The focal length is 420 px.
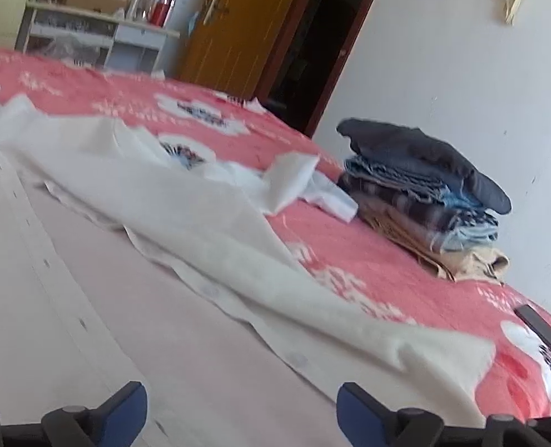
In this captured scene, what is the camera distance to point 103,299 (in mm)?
235

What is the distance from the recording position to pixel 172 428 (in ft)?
0.551

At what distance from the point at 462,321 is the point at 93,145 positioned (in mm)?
471

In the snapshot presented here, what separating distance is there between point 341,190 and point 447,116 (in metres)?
1.267

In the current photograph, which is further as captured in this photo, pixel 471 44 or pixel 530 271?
pixel 471 44

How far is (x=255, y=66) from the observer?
2713 mm

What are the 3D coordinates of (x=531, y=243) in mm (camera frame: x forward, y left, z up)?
(1309, -936, -34)

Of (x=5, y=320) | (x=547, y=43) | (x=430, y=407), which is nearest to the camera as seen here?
(x=5, y=320)

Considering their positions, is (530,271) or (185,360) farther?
(530,271)

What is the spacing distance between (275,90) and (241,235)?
3.080 metres

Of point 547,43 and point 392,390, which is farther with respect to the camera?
point 547,43

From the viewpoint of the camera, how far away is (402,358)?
0.901ft

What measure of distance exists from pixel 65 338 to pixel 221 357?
89 millimetres

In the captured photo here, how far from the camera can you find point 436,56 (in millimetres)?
1709

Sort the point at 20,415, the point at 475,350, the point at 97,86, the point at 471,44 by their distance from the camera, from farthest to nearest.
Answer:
the point at 471,44 → the point at 97,86 → the point at 475,350 → the point at 20,415

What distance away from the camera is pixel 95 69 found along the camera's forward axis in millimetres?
1046

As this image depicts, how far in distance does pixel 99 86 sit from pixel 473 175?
0.754 meters

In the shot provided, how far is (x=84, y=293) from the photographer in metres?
0.233

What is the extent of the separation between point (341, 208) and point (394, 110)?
1.459 meters

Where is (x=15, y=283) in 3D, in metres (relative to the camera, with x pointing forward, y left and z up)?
(0.212, 0.156, -0.031)

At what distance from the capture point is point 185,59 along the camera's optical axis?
2223 mm

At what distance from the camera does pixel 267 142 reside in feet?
3.029

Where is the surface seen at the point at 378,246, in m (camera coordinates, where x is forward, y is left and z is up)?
(0.576, -0.146, -0.029)
